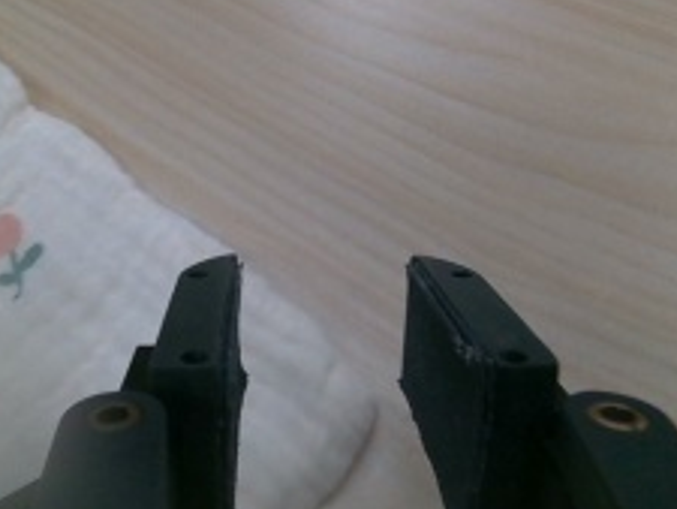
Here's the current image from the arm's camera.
point (350, 408) depth value: 136 mm
point (4, 489) depth value: 124 mm
3D dist point (221, 393) to point (666, 435): 46 mm
distance point (350, 408) to point (585, 347): 50 mm
proximity winner point (666, 435) vs point (266, 248): point (666, 435)
greater camera distance (point (585, 347), point (221, 393)): point (585, 347)
point (516, 435) distance from point (266, 248): 95 mm
